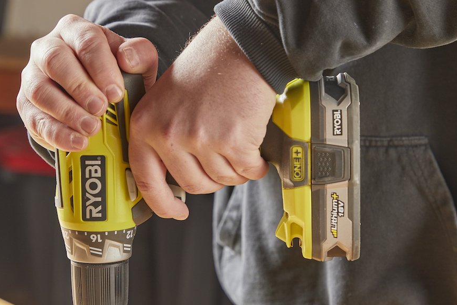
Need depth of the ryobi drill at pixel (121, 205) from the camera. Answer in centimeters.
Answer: Approximately 62 centimeters
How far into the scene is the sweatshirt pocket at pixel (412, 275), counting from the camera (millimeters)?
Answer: Approximately 702 millimeters
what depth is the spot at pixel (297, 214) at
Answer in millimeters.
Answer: Approximately 612 millimeters
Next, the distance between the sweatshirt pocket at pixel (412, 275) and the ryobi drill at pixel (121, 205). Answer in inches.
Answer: Approximately 10 inches
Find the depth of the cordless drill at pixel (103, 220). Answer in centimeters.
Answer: Approximately 62 centimeters
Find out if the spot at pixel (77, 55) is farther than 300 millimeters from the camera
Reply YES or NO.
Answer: YES
